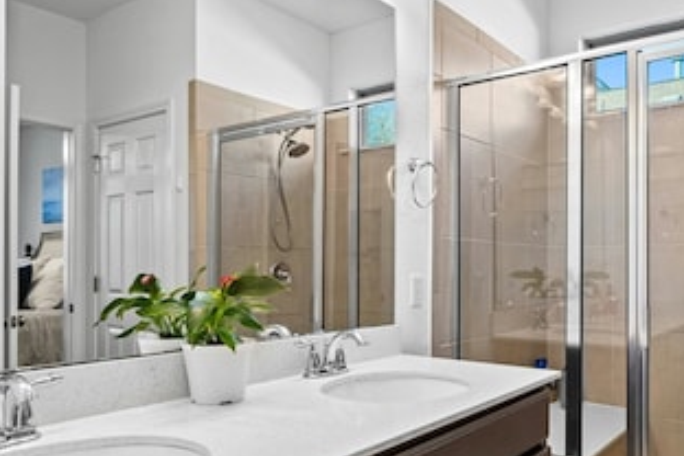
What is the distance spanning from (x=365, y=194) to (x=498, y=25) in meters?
1.11

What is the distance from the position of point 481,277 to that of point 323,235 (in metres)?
0.75

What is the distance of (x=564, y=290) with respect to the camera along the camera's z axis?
7.03ft

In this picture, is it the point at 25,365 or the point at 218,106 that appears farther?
the point at 218,106

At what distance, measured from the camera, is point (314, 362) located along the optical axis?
1714 millimetres

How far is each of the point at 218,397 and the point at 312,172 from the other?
773mm

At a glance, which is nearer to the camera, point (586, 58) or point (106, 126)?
point (106, 126)

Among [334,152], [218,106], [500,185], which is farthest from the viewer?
[500,185]

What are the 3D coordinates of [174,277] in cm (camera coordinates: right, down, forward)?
(-38, 12, 145)

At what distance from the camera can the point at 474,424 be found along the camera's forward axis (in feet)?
4.40

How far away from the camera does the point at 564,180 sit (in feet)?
7.14

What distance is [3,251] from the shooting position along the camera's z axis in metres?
1.19

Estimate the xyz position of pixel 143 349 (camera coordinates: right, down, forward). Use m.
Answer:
(-0.42, 0.26, 1.37)

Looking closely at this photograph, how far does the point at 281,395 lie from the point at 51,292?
0.53 m

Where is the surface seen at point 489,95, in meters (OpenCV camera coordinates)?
(0.56, -0.49, 2.36)

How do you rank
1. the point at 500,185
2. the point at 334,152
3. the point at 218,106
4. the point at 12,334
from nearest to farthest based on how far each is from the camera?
the point at 12,334, the point at 218,106, the point at 334,152, the point at 500,185

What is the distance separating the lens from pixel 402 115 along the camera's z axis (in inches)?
84.6

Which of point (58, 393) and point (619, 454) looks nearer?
point (58, 393)

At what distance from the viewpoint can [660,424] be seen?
2.09m

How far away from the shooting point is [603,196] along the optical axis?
2095 mm

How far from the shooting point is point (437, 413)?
1.24 metres

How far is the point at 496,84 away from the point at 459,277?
0.73m

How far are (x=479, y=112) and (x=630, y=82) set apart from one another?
54cm
